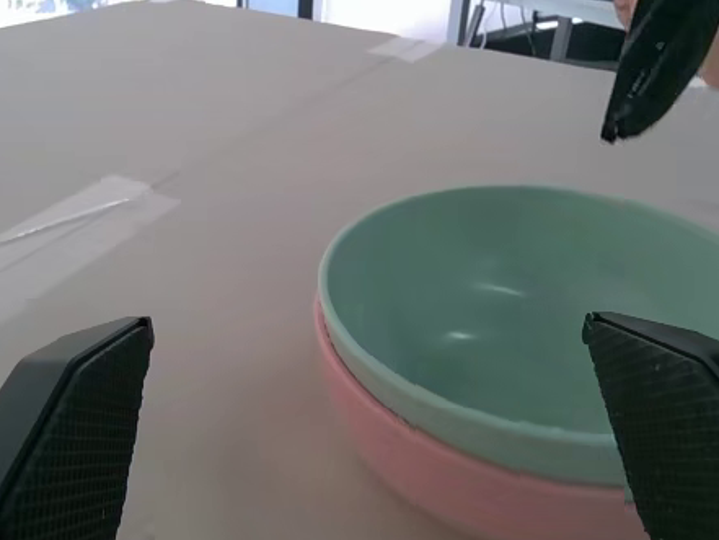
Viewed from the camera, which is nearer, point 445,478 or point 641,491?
point 641,491

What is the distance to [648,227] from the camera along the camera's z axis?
0.24 metres

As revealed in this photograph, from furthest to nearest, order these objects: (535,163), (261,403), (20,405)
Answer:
(535,163), (261,403), (20,405)

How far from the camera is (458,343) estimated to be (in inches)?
9.96

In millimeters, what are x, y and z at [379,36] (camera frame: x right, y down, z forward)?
(22, -270, 756)

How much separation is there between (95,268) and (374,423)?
0.629 feet

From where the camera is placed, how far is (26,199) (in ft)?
1.18

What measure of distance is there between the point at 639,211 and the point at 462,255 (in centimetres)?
6.5

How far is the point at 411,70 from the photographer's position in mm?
646

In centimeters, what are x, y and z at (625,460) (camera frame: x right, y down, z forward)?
(3.7, 2.7, 9.3)

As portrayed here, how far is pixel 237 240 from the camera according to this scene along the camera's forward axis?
33.7cm

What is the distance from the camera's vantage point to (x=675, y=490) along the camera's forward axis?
0.263 ft

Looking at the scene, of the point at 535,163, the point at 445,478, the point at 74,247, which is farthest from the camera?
the point at 535,163

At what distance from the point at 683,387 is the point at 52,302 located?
26.7 cm

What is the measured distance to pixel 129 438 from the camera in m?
0.09

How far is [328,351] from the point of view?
0.19m

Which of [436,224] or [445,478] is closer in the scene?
[445,478]

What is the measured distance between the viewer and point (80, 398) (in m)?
0.07

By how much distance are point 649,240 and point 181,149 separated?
310 mm

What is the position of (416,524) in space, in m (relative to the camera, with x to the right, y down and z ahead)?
(0.017, 0.077, 0.196)

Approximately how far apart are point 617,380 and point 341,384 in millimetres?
97

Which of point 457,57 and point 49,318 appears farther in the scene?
point 457,57
